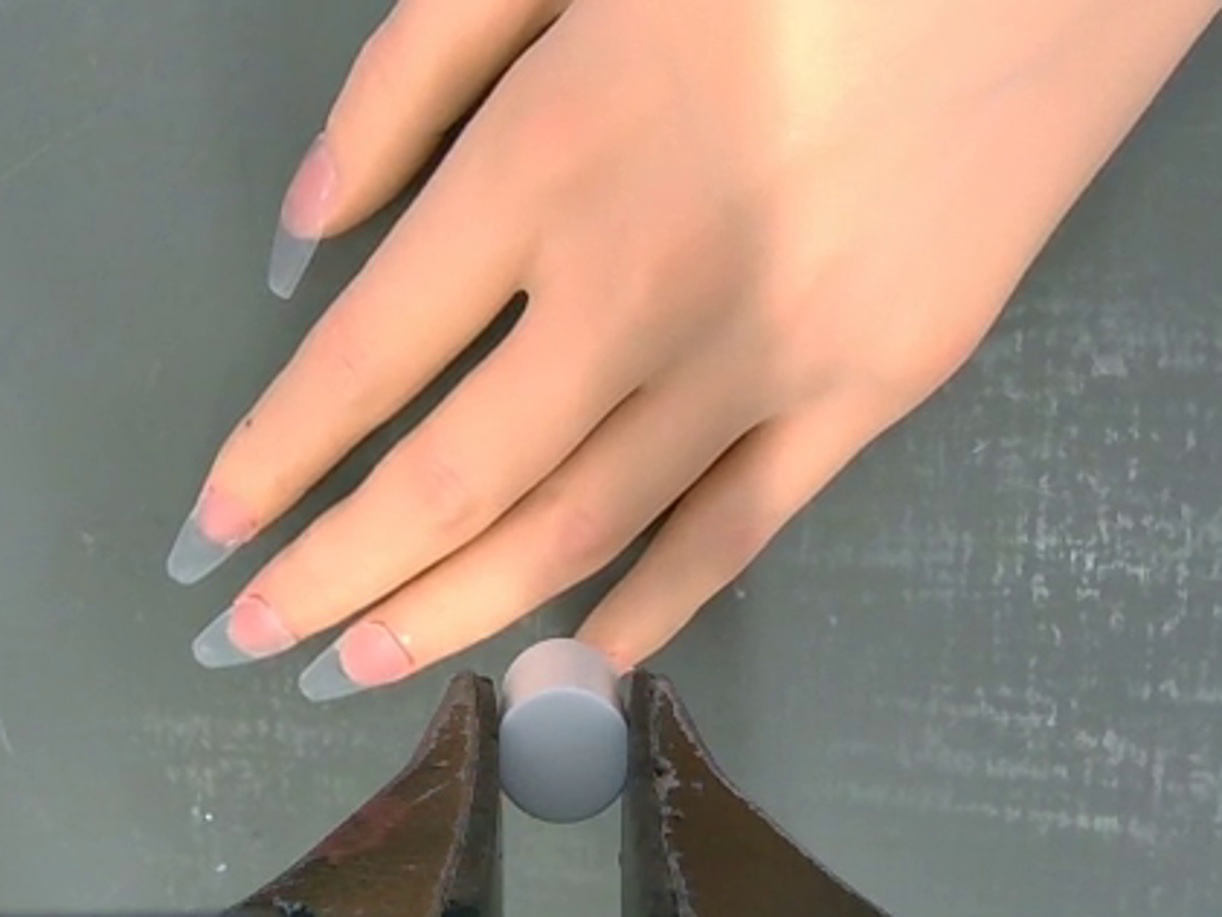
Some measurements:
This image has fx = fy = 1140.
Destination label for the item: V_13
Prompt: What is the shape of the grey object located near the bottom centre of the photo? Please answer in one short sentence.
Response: The grey object is cylindrical with a round end.

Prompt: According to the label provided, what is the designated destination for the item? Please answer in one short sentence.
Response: The designated destination is V_13.

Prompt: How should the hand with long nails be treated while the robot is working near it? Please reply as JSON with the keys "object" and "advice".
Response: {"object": "hand with long nails", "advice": "Move slowly near the hand and avoid pinching the fingers or pressing on the nails."}

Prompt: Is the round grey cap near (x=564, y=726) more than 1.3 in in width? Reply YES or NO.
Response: NO

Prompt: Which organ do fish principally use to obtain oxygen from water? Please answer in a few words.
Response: Their gills.

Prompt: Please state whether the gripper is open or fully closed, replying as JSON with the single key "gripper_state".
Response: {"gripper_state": "open"}

